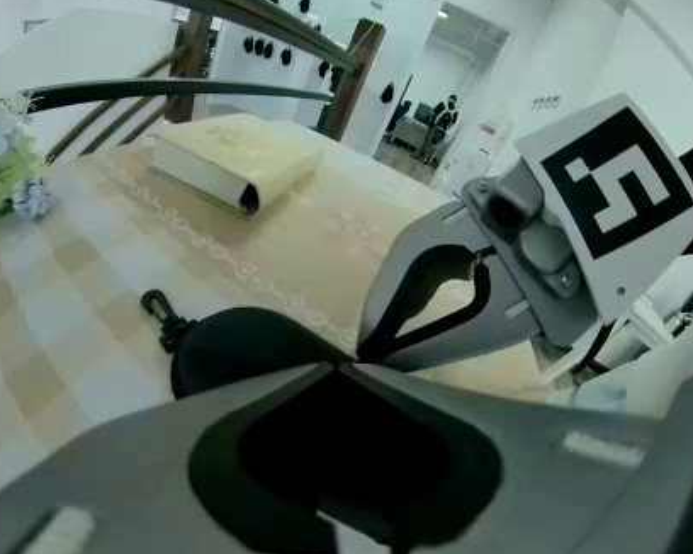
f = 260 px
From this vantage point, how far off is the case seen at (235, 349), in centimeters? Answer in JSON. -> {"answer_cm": 11.7}
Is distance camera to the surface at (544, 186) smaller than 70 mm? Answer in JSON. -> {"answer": false}
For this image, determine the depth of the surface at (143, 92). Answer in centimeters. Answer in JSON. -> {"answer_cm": 30.5}
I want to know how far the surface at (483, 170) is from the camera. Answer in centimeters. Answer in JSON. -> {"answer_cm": 209.0}
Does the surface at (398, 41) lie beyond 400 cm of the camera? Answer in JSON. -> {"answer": false}
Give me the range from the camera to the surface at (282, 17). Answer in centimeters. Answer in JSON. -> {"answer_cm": 44.1}
